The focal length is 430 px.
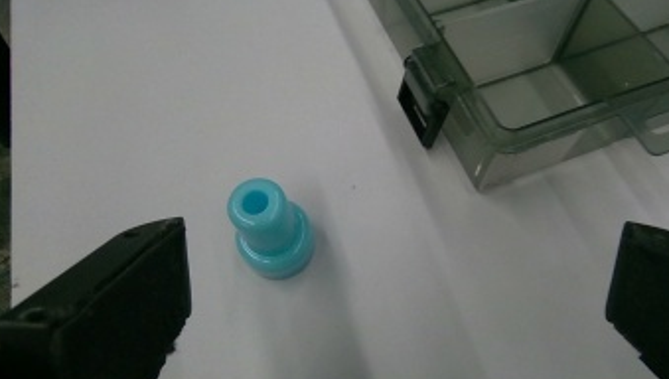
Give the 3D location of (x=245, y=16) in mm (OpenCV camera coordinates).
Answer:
(-44, -86, 217)

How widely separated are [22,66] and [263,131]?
5.01 inches

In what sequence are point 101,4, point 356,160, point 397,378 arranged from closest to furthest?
point 397,378
point 356,160
point 101,4

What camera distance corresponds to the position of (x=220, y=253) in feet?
0.524

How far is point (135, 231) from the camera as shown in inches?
3.27

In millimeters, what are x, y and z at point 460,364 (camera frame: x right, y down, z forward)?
(41, 57, 135)

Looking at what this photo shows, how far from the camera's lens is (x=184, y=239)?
8.7cm

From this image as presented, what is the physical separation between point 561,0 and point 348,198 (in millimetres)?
107

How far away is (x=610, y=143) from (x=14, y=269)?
23.3 cm

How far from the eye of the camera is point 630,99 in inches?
5.08

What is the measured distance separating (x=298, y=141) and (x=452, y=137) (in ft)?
0.205

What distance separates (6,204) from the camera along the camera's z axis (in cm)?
27.6

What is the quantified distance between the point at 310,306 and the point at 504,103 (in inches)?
4.56

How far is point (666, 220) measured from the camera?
0.497 feet

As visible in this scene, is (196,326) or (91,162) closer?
(196,326)

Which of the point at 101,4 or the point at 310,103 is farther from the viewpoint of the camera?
the point at 101,4

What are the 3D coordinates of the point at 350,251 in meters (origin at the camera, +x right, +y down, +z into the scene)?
(0.006, 0.023, 0.156)

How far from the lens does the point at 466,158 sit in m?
0.158

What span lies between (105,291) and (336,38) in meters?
0.170

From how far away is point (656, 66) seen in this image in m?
0.138

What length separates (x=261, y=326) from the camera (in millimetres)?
146

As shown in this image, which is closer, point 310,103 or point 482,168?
point 482,168

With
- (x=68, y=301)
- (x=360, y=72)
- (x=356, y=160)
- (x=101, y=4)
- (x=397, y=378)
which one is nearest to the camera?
(x=68, y=301)
